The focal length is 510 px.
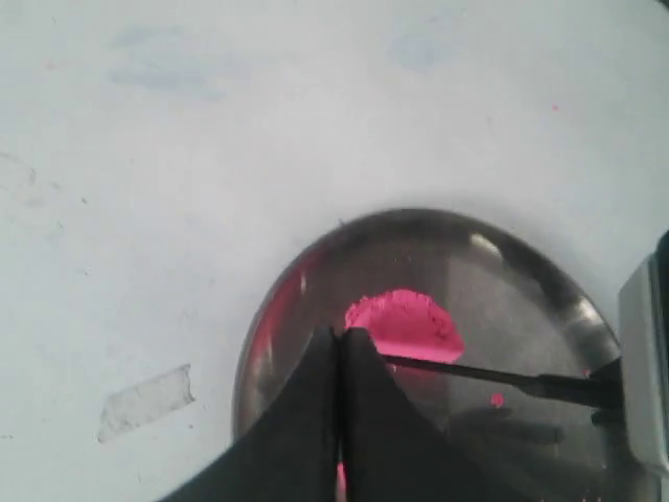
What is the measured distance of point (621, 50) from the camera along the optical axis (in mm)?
524

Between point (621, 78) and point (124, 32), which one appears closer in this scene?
point (124, 32)

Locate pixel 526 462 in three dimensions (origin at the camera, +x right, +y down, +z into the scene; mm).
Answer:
(115, 140, 311)

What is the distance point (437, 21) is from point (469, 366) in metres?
0.313

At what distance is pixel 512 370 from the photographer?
1.100ft

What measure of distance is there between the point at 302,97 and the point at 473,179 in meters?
0.147

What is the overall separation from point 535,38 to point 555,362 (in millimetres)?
316

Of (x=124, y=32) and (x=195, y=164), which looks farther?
(x=124, y=32)

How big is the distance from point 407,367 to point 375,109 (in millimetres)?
203

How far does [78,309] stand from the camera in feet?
0.953

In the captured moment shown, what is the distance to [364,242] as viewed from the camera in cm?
34.2

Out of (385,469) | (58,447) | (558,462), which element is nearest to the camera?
(385,469)

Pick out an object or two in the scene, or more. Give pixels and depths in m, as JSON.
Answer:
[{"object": "knife", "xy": [481, 372], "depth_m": 0.330}]

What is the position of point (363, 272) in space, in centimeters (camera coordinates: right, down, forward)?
(1.9, 2.9, 33.8)

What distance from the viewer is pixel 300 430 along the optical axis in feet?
0.247

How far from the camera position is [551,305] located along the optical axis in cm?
35.9

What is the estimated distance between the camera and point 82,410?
0.883 ft

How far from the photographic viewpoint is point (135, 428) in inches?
10.67
